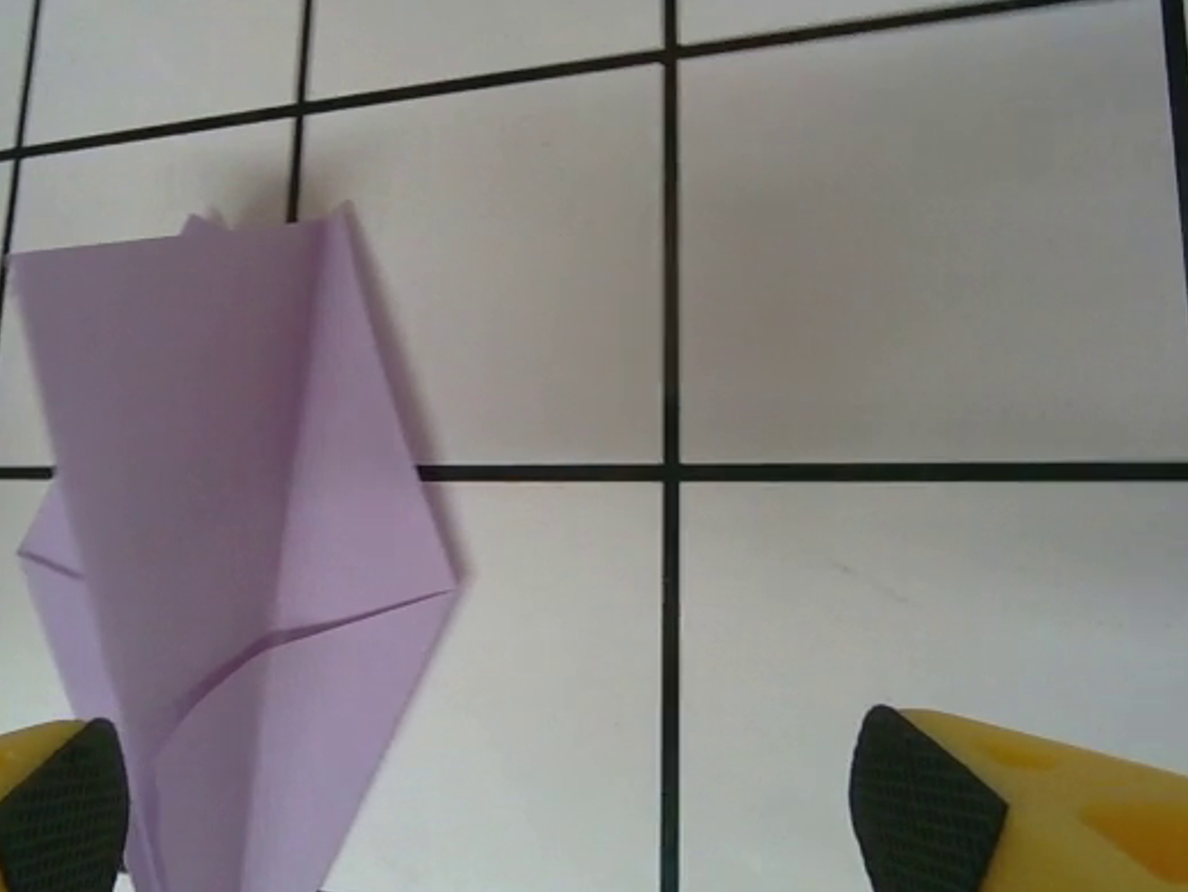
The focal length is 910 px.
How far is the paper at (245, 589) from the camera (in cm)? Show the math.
Actual size ≈ 14.9 cm
Endpoints: (143, 242), (327, 869)
Size in the image = √((327 − 143)² + (869 − 242)²) = 653 px
Depth = focal length × actual size / size in the image = 910 × 14.9 / 653 = 20.8 cm
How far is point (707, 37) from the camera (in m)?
0.212
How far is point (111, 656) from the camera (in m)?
0.197
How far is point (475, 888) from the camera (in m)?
0.199
